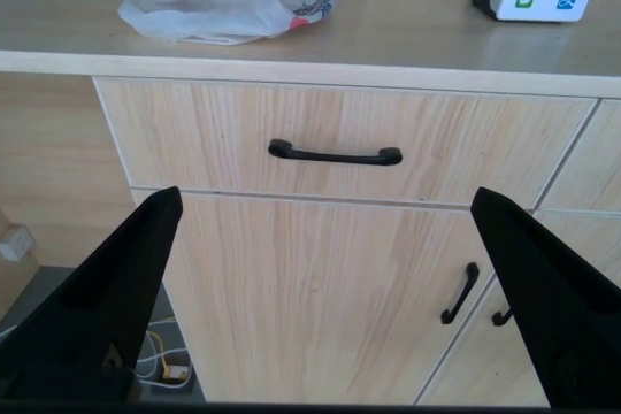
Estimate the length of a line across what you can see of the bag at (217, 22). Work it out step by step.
Actual size ≈ 17.0 cm
Edges: (128, 22), (313, 22)
Apparent size = 313 - 128 = 185 px
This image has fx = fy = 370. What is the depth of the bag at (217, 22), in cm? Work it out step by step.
Depth = focal length · actual size / apparent size = 370 · 17.0 / 185 = 34.0 cm
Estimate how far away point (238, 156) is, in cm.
38.5
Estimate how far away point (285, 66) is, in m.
0.314
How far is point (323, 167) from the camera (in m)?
0.388
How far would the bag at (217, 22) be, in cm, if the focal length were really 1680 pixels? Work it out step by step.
Depth = focal length · actual size / apparent size = 1680 · 17.0 / 185 = 154.4 cm
